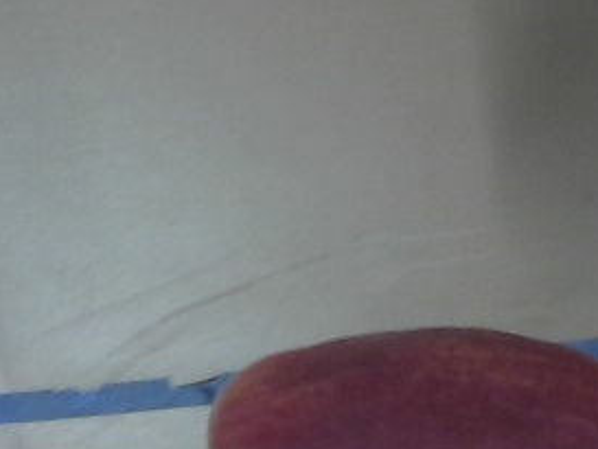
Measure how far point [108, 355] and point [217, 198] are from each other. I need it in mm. About 60mm, straight-line.
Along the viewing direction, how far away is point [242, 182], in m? Depth: 0.292m.
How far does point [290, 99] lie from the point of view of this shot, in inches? Somewhere near 11.2in.
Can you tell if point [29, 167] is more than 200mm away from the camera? Yes.
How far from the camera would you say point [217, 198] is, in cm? Roughly 29.4cm.
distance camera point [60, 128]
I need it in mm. Estimated at 293mm.
